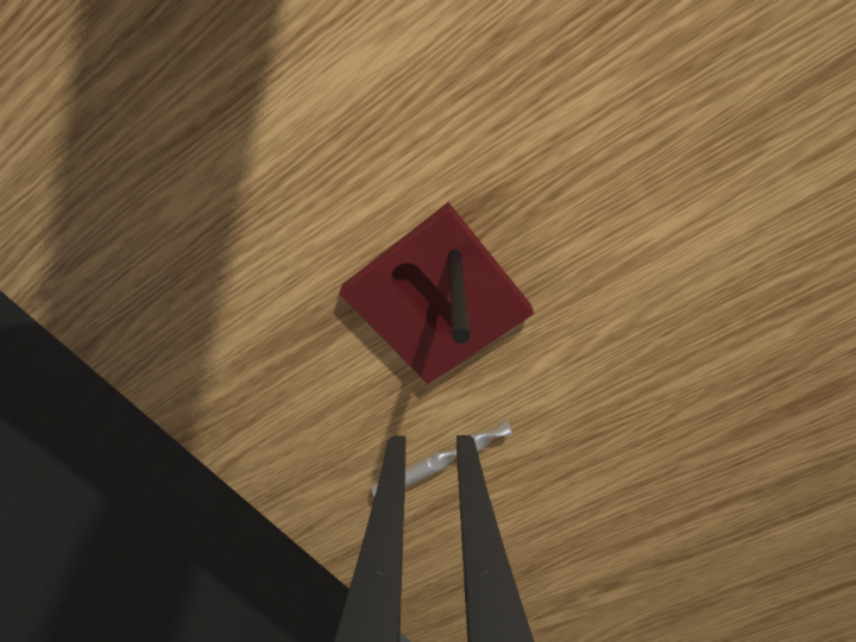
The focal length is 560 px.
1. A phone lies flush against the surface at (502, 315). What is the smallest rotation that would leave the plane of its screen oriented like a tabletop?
0 deg
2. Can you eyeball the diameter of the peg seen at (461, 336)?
0.6 cm
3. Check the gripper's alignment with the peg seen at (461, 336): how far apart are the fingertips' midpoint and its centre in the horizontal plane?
1.6 cm
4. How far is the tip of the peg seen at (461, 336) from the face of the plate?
7.0 cm
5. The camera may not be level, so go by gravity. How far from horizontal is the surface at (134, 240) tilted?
0 deg
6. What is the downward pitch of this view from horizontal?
61 deg
